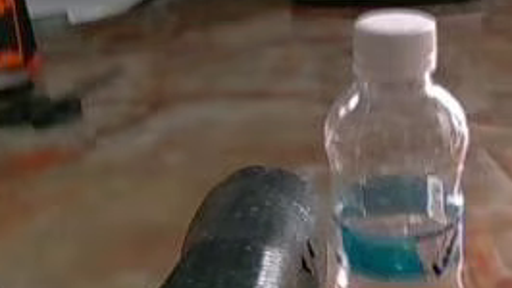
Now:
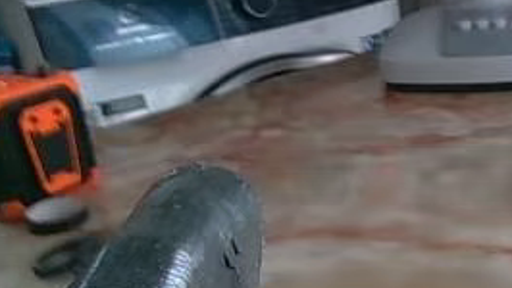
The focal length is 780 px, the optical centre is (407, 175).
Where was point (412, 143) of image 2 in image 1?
[316, 39]
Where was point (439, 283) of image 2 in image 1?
hidden
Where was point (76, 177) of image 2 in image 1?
[19, 56]
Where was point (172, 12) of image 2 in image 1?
out of view
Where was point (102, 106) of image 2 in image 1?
hidden
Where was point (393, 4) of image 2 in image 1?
out of view
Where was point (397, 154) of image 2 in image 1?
[303, 47]
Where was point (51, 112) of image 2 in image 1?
out of view
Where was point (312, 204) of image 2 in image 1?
[230, 78]
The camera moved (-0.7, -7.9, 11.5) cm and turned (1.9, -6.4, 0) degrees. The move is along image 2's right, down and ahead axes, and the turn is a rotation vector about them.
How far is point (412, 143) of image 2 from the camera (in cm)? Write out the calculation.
In image 1: (316, 39)
Lens distortion: small
Without the rotation = (316, 39) rotated by (-1.9, 6.4, 0) degrees = (404, 66)
Shift in y = 66 - 143 = -77 px
Pixels from centre = 66 - 175 = -109 px
Depth = (focal length * move down - pixels from centre * move ahead) / shift = (780 * (-7.9) - (-109) * 11.5) / (-77) = (-6162 - (-1253.5)) / (-77) = -4908.5 / (-77) = 63.7 cm
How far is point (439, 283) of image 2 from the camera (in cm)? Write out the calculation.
In image 1: hidden, so can't triangulate
Depth by eye: about 43.4 cm
